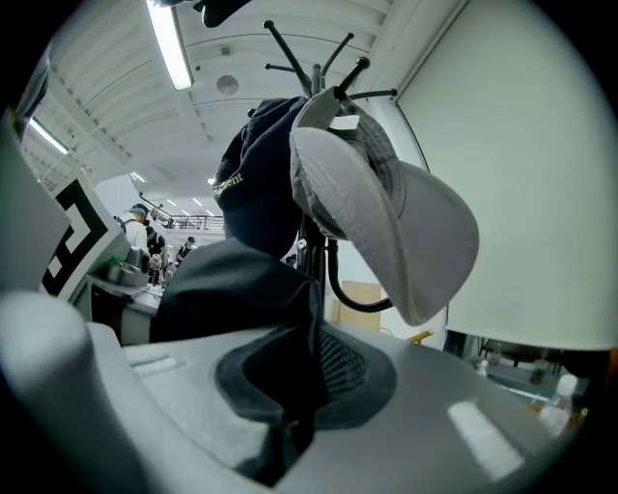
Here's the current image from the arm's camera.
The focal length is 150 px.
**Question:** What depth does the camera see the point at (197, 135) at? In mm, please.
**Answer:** 1421 millimetres

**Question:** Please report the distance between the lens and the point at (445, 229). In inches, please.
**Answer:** 3.5 inches

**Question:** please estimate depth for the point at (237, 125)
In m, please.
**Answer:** 1.519 metres

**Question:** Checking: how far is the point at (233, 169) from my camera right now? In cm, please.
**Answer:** 19.1 centimetres

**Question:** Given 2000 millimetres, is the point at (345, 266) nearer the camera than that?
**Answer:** yep

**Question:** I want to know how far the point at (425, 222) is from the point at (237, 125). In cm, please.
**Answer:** 241.9 centimetres

